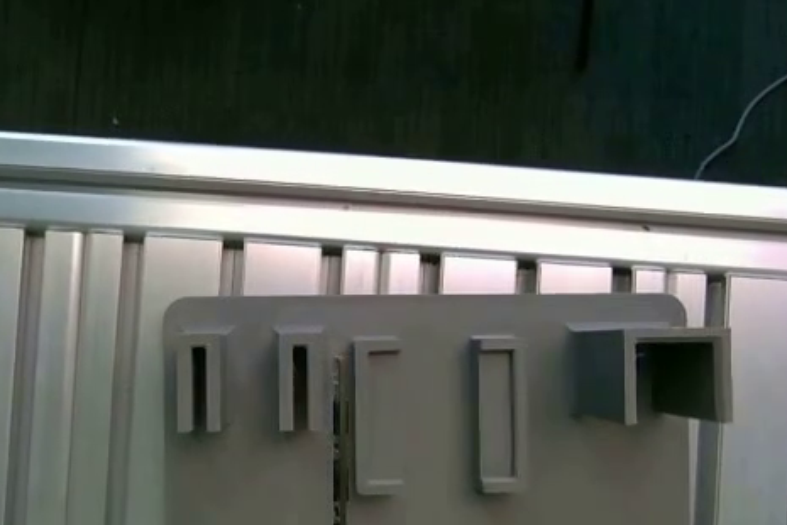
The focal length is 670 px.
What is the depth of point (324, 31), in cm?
111.6
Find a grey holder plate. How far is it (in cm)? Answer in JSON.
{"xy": [522, 515], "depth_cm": 26.2}
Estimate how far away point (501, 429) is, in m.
0.253
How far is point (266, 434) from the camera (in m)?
0.260
